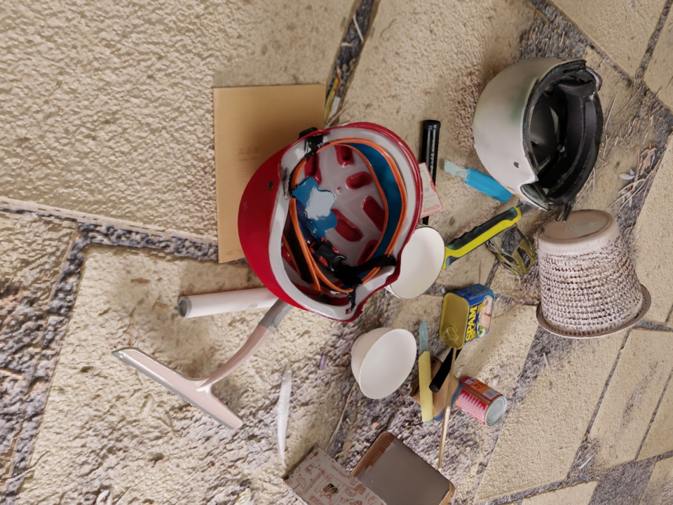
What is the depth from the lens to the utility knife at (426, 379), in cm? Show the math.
Edges: (421, 322), (427, 424)
Actual size across the line of sight: about 17.9 cm
Size in the image = sqrt((427 - 421)^2 + (424 - 322)^2) = 102 px
Focal length: about 640 px
Distance = focal length * actual size / size in the image = 640 * 17.9 / 102 = 112.3 cm
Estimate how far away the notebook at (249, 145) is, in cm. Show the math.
Edges: (239, 87), (243, 258)
Actual size across the line of sight: about 21.1 cm
Size in the image = sqrt((243 - 239)^2 + (258 - 87)^2) = 171 px
Distance = focal length * actual size / size in the image = 640 * 21.1 / 171 = 79.0 cm
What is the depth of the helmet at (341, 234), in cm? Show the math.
Edges: (343, 124), (343, 322)
Actual size across the line of sight: about 23.7 cm
Size in the image = 322 - 124 = 198 px
Distance = focal length * actual size / size in the image = 640 * 23.7 / 198 = 76.6 cm
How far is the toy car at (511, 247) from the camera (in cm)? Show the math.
Edges: (497, 233), (530, 270)
Actual size across the line of sight: about 9.1 cm
Size in the image = sqrt((530 - 497)^2 + (270 - 233)^2) = 50 px
Distance = focal length * actual size / size in the image = 640 * 9.1 / 50 = 116.5 cm
